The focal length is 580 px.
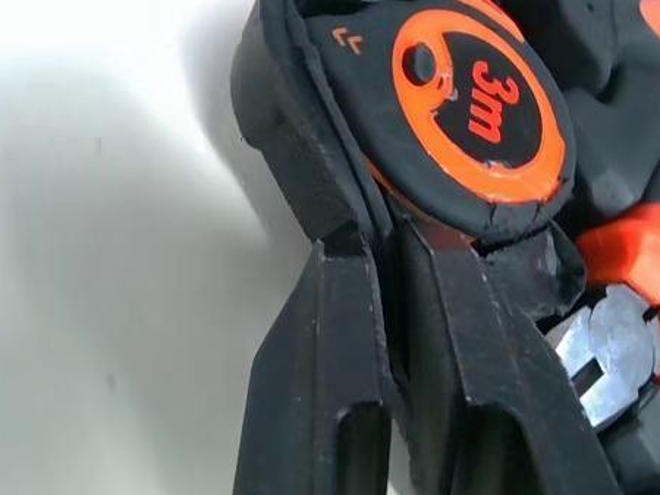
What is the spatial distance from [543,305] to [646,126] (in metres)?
0.057

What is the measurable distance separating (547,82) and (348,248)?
0.072 m

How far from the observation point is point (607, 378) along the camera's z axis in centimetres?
11.7

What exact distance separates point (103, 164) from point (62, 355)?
1.59 inches

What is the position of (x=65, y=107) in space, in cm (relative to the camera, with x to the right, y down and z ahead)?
(-5.8, -3.1, 12.5)

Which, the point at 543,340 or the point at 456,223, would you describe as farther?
the point at 456,223

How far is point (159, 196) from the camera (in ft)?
0.408

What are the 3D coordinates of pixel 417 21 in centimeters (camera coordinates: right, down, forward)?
(1.8, -4.6, 11.5)

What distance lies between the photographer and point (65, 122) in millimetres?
124

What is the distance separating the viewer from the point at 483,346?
66 millimetres

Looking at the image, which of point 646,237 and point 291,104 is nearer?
point 291,104

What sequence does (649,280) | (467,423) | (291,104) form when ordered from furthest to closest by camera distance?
(649,280), (291,104), (467,423)

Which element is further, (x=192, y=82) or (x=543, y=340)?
(x=192, y=82)

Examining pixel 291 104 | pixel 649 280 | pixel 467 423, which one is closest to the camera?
pixel 467 423

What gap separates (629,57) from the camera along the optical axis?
0.138 meters

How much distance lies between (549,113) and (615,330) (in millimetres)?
48

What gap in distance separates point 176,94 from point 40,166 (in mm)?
35

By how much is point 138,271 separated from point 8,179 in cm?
3.2

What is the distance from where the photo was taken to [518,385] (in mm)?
63

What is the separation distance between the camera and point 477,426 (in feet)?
0.205

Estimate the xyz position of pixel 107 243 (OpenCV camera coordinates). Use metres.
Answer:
(-0.045, -0.001, 0.118)

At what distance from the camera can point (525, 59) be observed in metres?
0.126

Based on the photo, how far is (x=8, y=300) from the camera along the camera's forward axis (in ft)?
0.358
